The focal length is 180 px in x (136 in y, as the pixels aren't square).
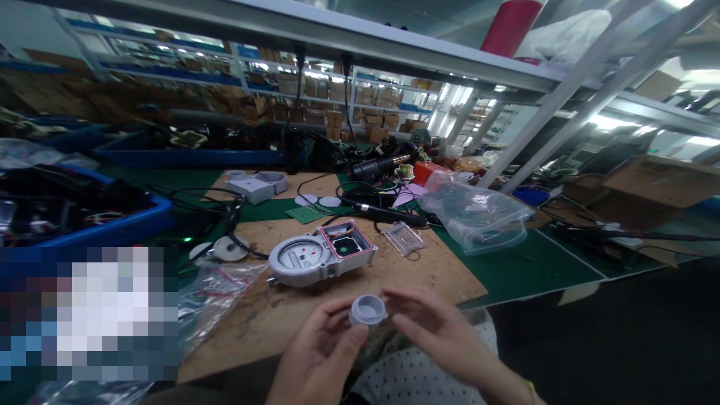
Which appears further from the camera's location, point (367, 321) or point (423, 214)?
point (423, 214)

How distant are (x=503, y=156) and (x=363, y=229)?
0.556 metres

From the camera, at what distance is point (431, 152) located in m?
1.069

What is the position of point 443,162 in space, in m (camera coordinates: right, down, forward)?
(0.404, -0.254, 0.818)

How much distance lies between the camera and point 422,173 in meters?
0.720

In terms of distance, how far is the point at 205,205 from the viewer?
0.464 m

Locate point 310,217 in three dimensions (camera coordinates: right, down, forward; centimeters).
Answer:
(-12.6, 5.2, 46.9)

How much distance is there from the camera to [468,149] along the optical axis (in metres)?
0.873

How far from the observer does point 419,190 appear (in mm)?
667

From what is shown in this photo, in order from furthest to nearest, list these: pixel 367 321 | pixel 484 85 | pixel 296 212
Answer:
pixel 484 85, pixel 296 212, pixel 367 321

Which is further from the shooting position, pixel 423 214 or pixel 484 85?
pixel 484 85

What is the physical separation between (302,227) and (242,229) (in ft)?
0.432

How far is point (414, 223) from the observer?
45.3cm

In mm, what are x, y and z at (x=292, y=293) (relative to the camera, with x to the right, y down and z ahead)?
(-110, 199, 295)

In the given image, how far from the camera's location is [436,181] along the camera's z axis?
1.832 ft

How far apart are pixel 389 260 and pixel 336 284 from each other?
0.389 ft

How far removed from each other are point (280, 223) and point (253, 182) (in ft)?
0.636

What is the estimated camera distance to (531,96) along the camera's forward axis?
1.780 feet

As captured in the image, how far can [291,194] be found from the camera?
1.916 ft

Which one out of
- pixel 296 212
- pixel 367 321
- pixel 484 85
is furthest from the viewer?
pixel 484 85

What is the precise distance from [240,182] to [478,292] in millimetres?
659

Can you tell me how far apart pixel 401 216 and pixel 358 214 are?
4.47 inches
